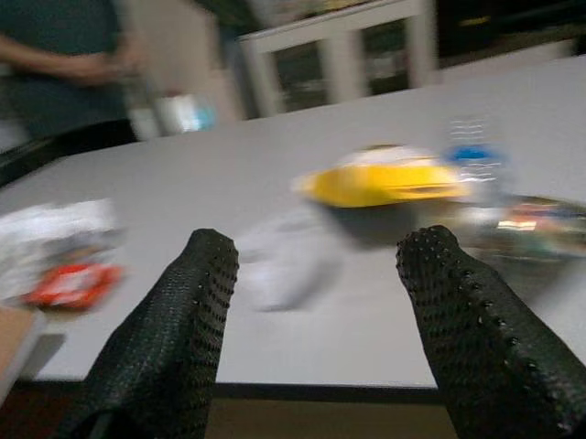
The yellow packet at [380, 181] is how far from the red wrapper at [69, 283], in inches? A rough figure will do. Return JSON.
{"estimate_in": 11}
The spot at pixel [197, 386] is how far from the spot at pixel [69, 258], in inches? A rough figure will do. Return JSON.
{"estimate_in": 15}
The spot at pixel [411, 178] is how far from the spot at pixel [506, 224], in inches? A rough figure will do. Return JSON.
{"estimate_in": 3}
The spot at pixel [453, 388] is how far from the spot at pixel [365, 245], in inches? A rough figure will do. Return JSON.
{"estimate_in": 9}
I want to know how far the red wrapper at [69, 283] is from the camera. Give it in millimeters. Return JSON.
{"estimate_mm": 337}
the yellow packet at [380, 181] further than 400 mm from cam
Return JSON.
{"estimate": false}
